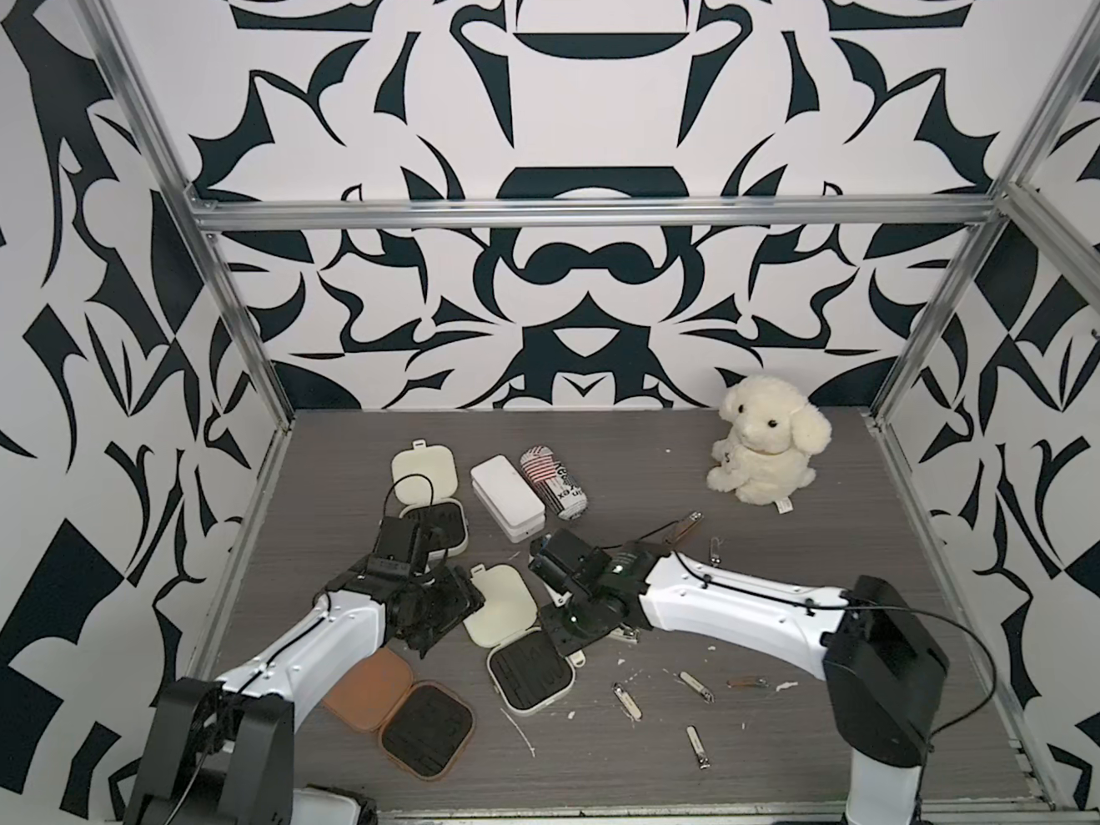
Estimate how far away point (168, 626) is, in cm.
93.7
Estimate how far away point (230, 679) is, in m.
0.473
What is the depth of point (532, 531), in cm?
104.6
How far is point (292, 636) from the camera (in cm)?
54.9
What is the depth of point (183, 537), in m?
0.957
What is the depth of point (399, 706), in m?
0.862
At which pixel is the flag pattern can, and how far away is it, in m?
(540, 465), 1.103 m
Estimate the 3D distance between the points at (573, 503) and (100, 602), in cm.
66.3
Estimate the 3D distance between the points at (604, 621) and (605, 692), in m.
0.292
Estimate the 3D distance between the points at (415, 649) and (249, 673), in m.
0.341
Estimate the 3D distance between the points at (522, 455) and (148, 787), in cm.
77.3
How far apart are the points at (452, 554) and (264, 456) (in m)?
0.480
